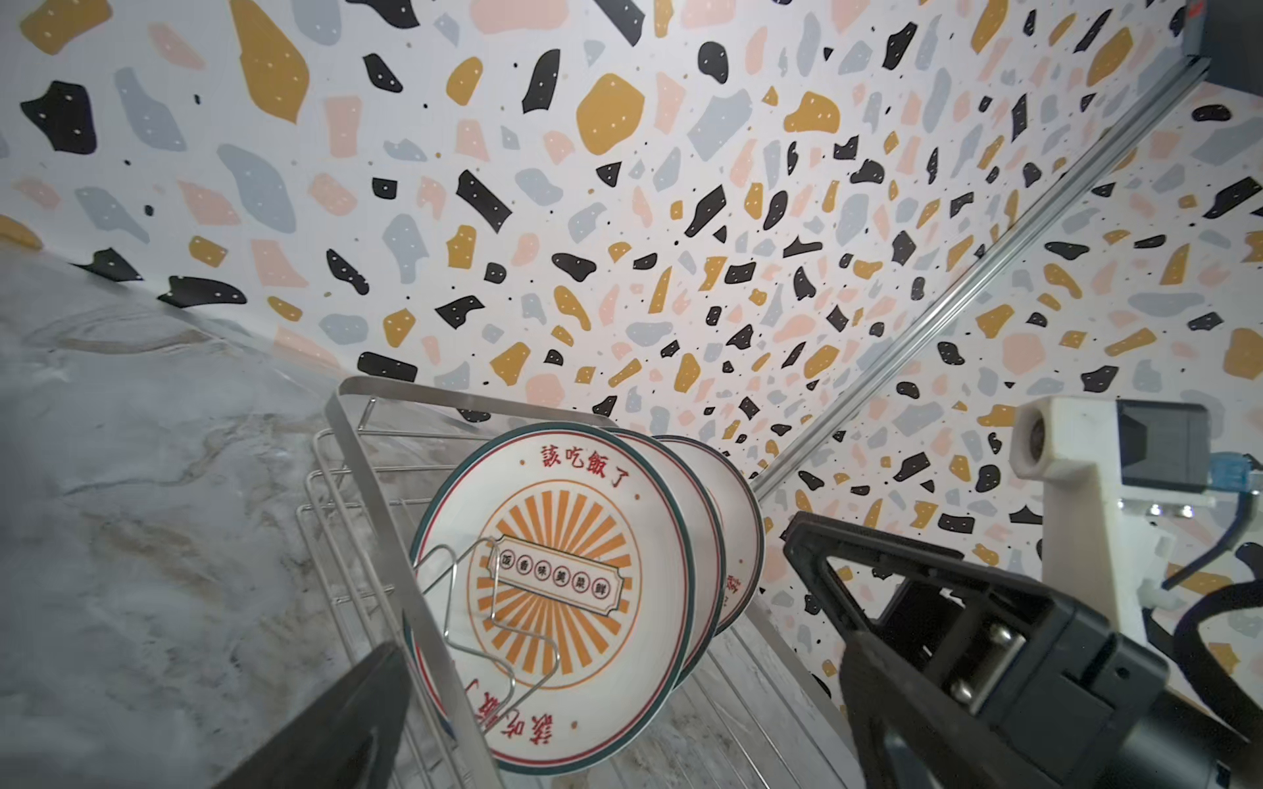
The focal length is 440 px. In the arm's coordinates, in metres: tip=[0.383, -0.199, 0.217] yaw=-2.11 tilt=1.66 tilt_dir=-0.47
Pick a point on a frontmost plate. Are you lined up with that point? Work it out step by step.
Frontmost plate: pixel (561, 594)
Going straight down, the gripper lands: below the picture
Offset right in the picture ≈ 0.039 m
Offset up in the picture ≈ 0.145 m
Picture right, in the arm's axes = (cos(yaw), sin(yaw)) = (cos(-2.11), sin(-2.11)) = (-0.513, -0.858)
Picture up, in the arm's axes = (-sin(yaw), cos(yaw)) = (0.858, -0.513)
Move = offset right × picture right + offset up × picture up = 0.039 × (-0.513, -0.858) + 0.145 × (0.858, -0.513) = (0.104, -0.108) m
Target = tip + move = (0.383, -0.199) + (0.104, -0.108) = (0.487, -0.307) m
Distance to move = √(0.104² + (-0.108)²) = 0.150 m
Lined up (within 0.02 m)? 0.150 ≥ 0.02, so no
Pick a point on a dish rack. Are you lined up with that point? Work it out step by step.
Dish rack: pixel (382, 519)
Going straight down, the gripper lands: below the picture
Offset right in the picture ≈ -0.064 m
Offset up in the picture ≈ 0.104 m
Picture right, in the arm's axes = (cos(yaw), sin(yaw)) = (cos(-2.11), sin(-2.11)) = (-0.513, -0.858)
Picture up, in the arm's axes = (-sin(yaw), cos(yaw)) = (0.858, -0.513)
Move = offset right × picture right + offset up × picture up = -0.064 × (-0.513, -0.858) + 0.104 × (0.858, -0.513) = (0.122, 0.002) m
Target = tip + move = (0.383, -0.199) + (0.122, 0.002) = (0.505, -0.197) m
Distance to move = √(0.122² + 0.002²) = 0.122 m
Lined up (within 0.02 m)? 0.122 ≥ 0.02, so no
